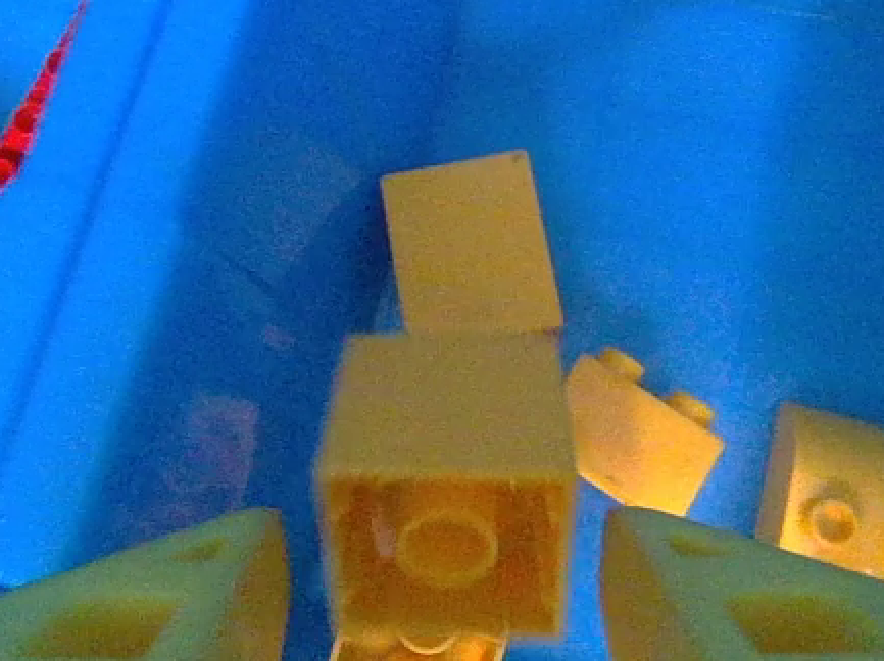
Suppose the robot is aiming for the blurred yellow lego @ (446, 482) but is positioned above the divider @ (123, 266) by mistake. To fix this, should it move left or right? right
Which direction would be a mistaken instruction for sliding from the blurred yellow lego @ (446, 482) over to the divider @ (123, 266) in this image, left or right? right
